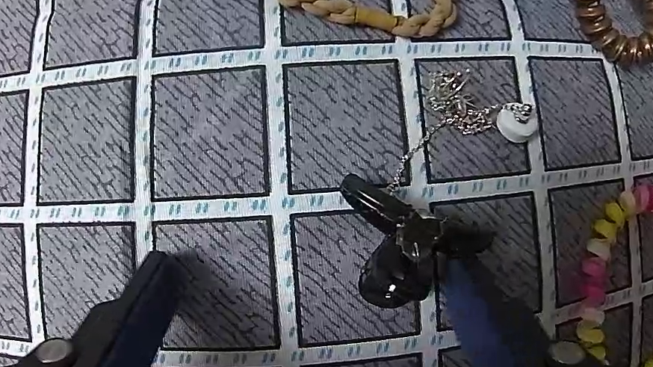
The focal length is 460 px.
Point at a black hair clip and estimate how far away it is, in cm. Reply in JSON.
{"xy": [399, 273], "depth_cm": 11.3}
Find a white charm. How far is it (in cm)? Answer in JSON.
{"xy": [515, 122], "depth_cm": 12.6}
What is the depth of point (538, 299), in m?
0.122
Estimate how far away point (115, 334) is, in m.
0.078
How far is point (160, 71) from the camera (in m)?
0.131
